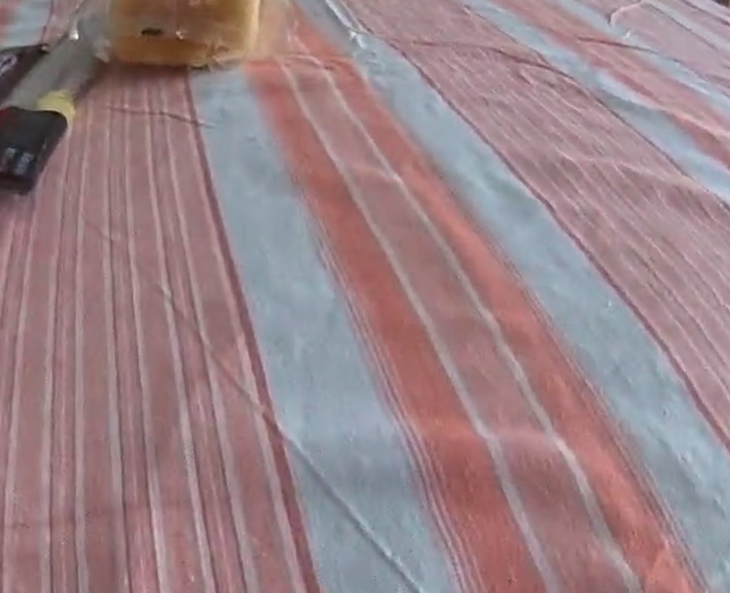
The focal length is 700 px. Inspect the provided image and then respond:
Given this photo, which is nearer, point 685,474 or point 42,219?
point 685,474

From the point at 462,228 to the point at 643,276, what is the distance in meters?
0.06

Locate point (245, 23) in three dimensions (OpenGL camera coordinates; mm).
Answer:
(-52, 128, -302)

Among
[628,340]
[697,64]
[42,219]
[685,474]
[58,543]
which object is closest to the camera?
[58,543]

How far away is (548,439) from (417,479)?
1.30 inches

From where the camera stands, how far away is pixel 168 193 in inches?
8.86

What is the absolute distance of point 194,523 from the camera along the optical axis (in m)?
0.13

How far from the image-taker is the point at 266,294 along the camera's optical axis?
185 mm

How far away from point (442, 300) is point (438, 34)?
233mm

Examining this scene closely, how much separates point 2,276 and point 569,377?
0.16 metres

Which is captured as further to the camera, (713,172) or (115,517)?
(713,172)

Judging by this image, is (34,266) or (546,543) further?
(34,266)

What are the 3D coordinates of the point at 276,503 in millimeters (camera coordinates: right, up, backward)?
(-18, -41, -134)

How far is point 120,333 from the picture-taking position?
17.2 cm

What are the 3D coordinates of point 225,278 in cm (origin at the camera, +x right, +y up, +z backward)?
(-3.8, 0.5, -19.0)

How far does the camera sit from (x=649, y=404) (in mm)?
161

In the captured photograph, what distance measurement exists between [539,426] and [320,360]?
0.177 feet

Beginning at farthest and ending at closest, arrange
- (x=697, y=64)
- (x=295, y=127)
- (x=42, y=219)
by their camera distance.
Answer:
(x=697, y=64) > (x=295, y=127) > (x=42, y=219)

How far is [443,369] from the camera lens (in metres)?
0.17

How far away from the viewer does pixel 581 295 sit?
0.631 ft

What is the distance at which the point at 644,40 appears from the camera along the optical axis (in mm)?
410

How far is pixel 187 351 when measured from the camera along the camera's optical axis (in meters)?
0.17
